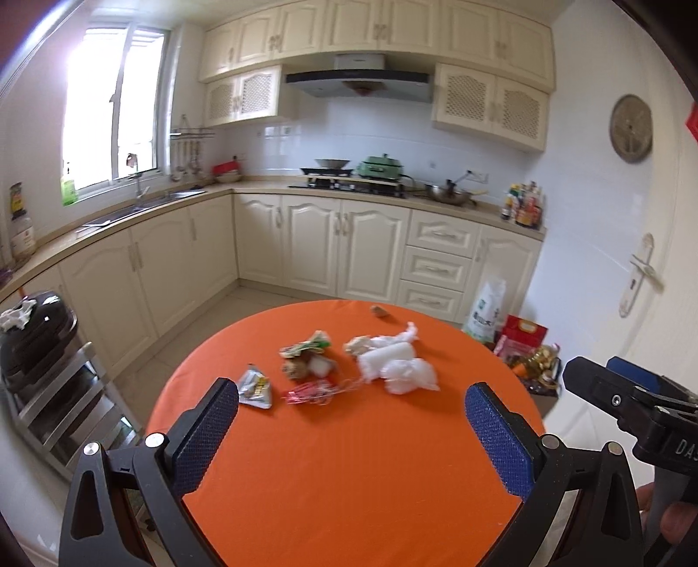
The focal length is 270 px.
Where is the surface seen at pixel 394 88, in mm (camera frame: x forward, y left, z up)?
(1443, -313, 1488)

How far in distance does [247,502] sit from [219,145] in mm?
2873

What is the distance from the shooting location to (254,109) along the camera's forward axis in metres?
1.75

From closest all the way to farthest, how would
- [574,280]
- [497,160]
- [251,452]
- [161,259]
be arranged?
1. [251,452]
2. [574,280]
3. [161,259]
4. [497,160]

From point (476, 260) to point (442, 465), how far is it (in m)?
1.56

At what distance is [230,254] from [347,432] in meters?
2.06

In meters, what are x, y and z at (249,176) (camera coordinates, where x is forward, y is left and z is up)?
(2.328, 0.941, 1.242)

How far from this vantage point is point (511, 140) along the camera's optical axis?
1317mm

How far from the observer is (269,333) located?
1.353 feet

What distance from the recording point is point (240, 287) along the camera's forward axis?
212.4cm

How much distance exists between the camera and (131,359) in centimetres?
125.3

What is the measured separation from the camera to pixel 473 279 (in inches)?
63.84

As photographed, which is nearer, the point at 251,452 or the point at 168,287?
the point at 251,452

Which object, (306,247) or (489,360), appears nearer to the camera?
(489,360)

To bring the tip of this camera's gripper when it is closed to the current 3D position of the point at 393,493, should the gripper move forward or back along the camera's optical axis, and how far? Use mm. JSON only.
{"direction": "forward", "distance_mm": 80}

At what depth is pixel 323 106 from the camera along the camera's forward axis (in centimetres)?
187.1

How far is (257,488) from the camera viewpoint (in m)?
0.21

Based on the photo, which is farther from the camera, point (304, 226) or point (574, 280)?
point (304, 226)

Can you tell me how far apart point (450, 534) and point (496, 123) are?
1962mm

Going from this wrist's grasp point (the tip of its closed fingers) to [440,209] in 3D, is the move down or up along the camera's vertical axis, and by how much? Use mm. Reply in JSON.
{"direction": "up", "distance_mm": 604}

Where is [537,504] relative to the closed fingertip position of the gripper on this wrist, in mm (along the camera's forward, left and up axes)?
(-88, -46, -13)

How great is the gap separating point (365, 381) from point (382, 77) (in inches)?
70.17

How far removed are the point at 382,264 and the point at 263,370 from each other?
1.51 meters

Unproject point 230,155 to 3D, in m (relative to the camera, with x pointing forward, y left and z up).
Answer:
(2.316, 1.185, 1.521)

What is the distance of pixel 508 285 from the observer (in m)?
1.56

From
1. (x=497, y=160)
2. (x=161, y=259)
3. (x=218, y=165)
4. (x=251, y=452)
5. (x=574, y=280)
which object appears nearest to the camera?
(x=251, y=452)

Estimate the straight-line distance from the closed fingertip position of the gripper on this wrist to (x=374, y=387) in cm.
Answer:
21.5
